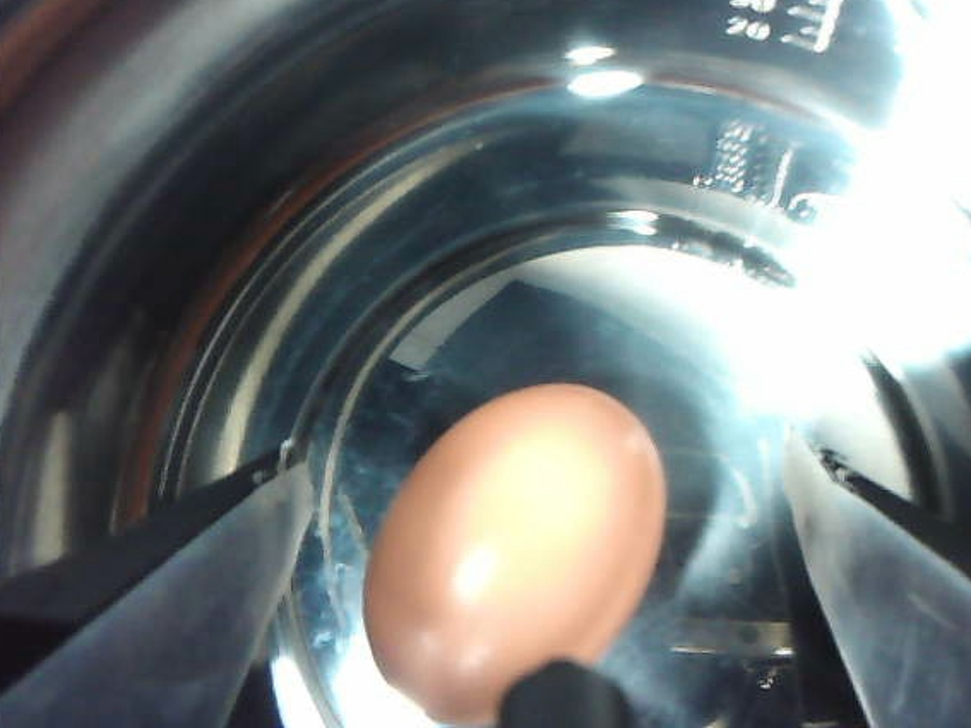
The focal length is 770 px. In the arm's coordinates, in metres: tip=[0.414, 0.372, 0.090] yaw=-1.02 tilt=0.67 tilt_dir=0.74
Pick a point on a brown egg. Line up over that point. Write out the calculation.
Brown egg: pixel (516, 547)
Where the gripper would land: (550, 463)
Offset right in the image ≈ -0.003 m
Offset up in the image ≈ -0.014 m
Image right, in the arm's axes = (cos(yaw), sin(yaw)) = (cos(-1.02), sin(-1.02)) = (0.523, -0.852)
Image up, in the arm's axes = (-sin(yaw), cos(yaw)) = (0.852, 0.523)
Move = offset right × image right + offset up × image up = -0.003 × (0.523, -0.852) + (-0.014) × (0.852, 0.523) = (-0.013, -0.005) m
Goal = tip + move = (0.414, 0.372) + (-0.013, -0.005) = (0.401, 0.367) m
Length of the move = √((-0.013)² + (-0.005)²) = 0.014 m
Lined up before moving (within 0.02 m)? 0.014 < 0.02, so yes
